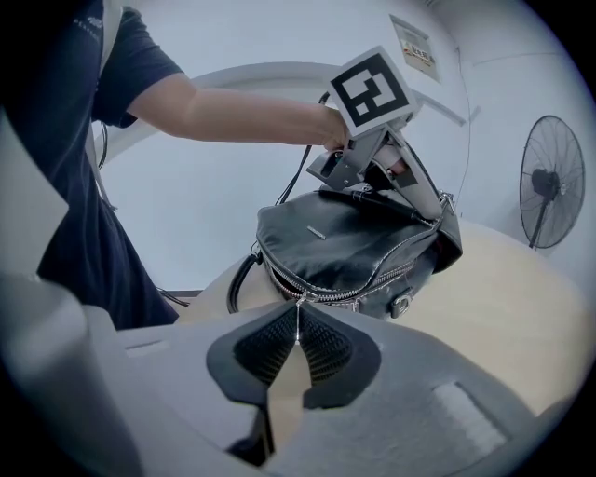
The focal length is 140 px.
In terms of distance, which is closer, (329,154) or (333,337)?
(333,337)

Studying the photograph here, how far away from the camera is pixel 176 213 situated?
0.705 meters

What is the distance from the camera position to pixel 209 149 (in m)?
0.609

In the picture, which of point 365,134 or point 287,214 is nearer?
point 365,134

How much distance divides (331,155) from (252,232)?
2.504 ft

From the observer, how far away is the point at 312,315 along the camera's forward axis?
8.6 centimetres

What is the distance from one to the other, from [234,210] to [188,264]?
56.5 cm

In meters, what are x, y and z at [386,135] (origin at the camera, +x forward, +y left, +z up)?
(0.102, -0.080, 0.091)

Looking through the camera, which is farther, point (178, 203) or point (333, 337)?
point (178, 203)

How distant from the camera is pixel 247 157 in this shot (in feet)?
2.190

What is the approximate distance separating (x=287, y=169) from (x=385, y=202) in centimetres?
65.8

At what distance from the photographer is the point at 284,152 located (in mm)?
690

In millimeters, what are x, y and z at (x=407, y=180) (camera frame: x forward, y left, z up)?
(117, -111, 55)

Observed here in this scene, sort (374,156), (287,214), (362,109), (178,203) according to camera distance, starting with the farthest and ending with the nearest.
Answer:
(178,203) > (287,214) > (374,156) > (362,109)

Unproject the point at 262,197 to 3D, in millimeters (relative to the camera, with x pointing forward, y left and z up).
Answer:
(772, 209, 212)

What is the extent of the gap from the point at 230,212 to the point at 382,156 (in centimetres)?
81.6

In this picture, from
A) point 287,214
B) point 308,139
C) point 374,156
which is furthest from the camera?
point 287,214

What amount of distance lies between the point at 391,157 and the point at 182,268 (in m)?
1.269

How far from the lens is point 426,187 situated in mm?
112

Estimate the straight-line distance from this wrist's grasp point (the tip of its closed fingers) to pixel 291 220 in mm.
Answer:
141

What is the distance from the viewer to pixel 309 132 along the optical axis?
151 millimetres

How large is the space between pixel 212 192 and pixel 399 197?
33.29 inches

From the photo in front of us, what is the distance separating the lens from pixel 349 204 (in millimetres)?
232

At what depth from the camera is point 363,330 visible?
0.061 m

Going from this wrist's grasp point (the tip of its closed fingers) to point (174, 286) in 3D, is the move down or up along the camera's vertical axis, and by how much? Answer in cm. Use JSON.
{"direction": "down", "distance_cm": 38.6}

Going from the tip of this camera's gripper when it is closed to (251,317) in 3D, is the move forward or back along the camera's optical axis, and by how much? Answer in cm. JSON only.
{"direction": "back", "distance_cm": 3.1}

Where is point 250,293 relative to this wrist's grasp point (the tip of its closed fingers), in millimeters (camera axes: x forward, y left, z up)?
(86, 63, -33)
